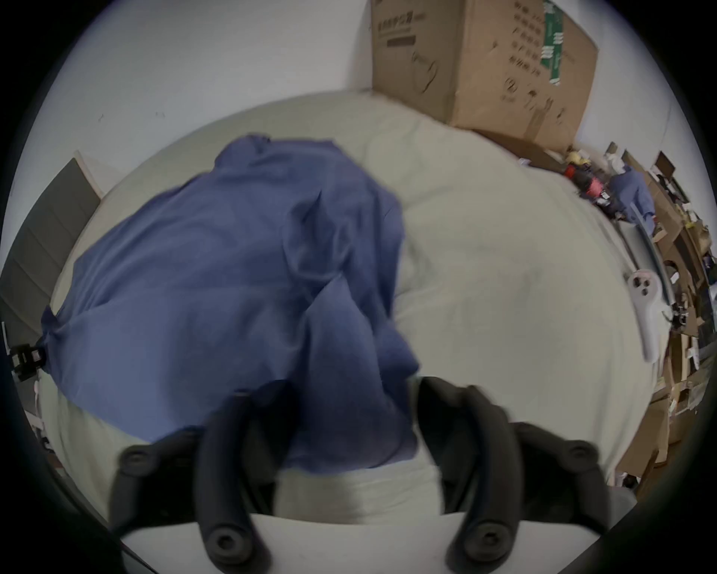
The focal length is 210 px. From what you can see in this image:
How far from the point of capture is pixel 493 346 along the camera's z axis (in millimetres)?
118

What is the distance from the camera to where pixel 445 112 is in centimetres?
32.2

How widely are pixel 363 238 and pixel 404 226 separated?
3.7cm

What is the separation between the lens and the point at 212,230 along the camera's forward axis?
181 millimetres

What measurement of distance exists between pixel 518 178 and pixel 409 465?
36.4 cm

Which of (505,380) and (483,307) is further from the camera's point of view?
(483,307)

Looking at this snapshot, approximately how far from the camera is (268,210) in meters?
0.188

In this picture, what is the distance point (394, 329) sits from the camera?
12.6 cm

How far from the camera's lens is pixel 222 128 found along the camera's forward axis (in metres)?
0.400

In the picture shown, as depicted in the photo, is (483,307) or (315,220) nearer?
(483,307)

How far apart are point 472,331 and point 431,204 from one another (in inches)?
4.92

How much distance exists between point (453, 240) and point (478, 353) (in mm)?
93

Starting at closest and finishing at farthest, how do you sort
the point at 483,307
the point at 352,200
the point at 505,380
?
the point at 505,380
the point at 483,307
the point at 352,200

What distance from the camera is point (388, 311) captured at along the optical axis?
134 millimetres

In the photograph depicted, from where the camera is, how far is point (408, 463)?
0.315 ft

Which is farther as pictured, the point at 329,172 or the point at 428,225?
the point at 329,172

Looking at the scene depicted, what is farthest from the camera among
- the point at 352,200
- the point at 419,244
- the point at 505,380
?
the point at 352,200

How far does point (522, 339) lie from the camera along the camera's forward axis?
118mm

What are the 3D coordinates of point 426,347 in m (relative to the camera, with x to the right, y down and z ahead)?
(0.041, 0.036, 0.120)

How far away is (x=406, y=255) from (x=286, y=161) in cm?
18.4

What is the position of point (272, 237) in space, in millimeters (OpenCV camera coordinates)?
(-75, -44, 173)

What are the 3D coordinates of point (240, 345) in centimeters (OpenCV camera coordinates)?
(-8.2, 4.0, 13.0)

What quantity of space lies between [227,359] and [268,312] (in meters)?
0.045
